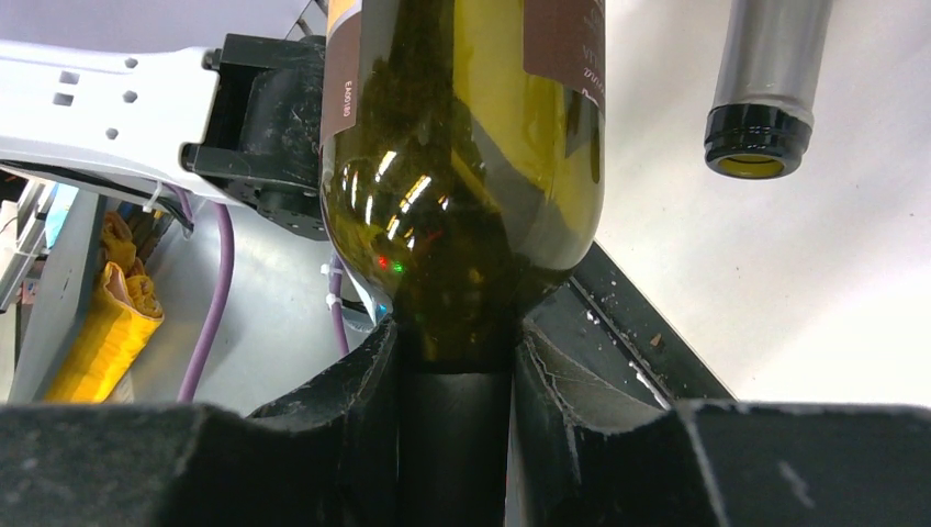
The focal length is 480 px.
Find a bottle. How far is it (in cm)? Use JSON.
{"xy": [463, 125], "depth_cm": 10.0}
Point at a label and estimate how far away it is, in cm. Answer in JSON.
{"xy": [563, 22], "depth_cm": 10.5}
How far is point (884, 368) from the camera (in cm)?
18.1
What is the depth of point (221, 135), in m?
0.210
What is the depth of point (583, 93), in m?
0.108
